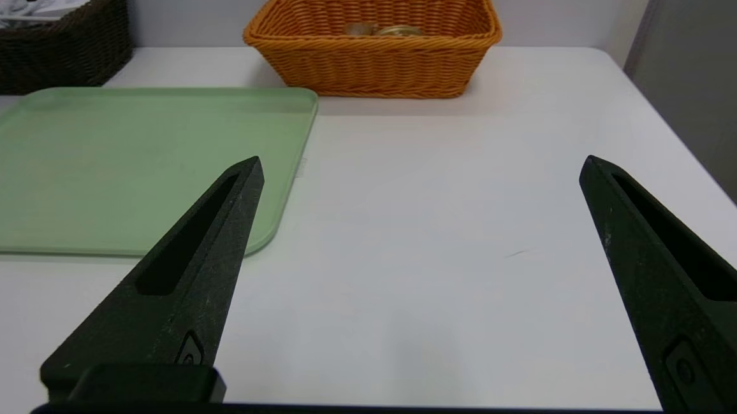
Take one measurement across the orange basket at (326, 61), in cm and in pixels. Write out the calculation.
True span ≈ 27.0 cm
Opposite edges: (245, 42), (496, 42)
Span in pixels = 496 − 245 = 251 px
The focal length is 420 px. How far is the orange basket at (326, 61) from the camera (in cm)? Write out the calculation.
Distance from the camera = focal length × true span / span in pixels = 420 × 27.0 / 251 = 45.2 cm
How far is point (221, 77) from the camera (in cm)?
56.8
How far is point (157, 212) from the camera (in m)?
0.36
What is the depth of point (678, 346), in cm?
7.6
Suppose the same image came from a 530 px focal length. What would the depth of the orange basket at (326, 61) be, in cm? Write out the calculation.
Distance from the camera = focal length × true span / span in pixels = 530 × 27.0 / 251 = 57.0 cm
